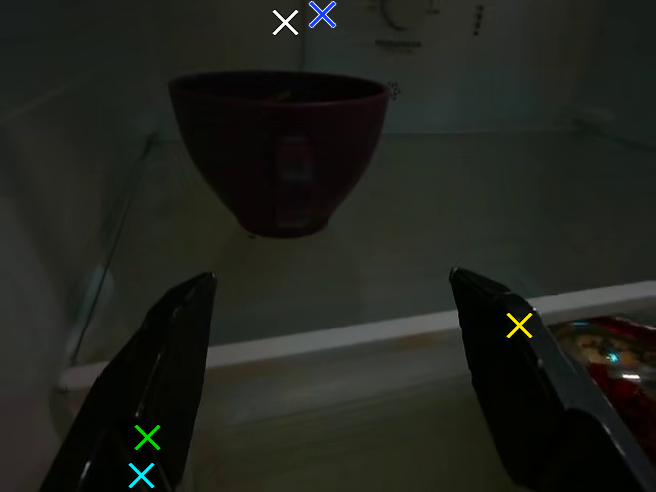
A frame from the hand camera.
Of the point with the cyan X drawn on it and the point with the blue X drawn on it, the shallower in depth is the point with the cyan X drawn on it.
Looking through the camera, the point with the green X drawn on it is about 6.6 cm away.
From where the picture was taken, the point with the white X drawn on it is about 34.0 cm away.
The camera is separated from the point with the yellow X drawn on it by 7.5 cm.
